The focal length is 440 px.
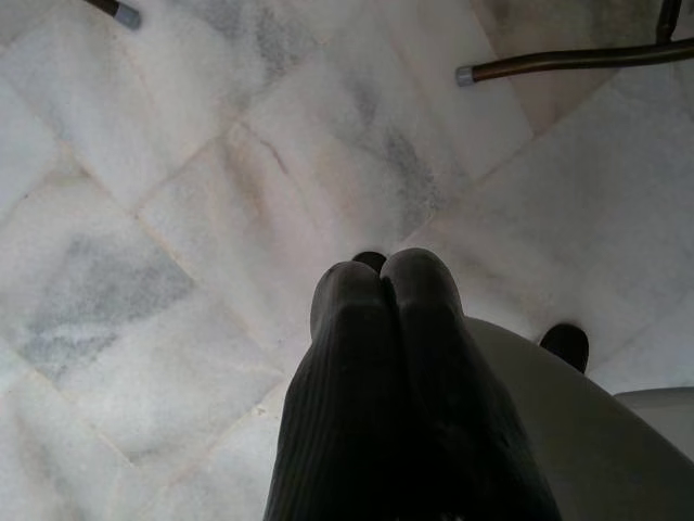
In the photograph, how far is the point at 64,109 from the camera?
619mm

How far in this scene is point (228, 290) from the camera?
24.96 inches

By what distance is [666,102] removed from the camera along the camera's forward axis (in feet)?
2.060

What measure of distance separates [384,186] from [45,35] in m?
0.518

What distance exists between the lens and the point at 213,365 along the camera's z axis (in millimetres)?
640

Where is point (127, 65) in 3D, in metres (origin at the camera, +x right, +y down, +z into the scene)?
(-0.313, -0.271, 0.616)

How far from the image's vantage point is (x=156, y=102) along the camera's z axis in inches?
24.38

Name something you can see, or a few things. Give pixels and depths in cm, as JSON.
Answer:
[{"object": "pale marble floor", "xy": [164, 217], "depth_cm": 62.8}]

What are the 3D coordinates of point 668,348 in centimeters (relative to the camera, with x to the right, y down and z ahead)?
(46.5, 13.1, 64.2)

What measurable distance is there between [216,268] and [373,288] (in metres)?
0.585

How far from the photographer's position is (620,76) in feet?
2.049

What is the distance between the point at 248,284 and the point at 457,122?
376mm

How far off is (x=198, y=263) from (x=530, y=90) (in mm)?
532

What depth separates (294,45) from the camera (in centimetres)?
61.6

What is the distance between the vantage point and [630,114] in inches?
24.69
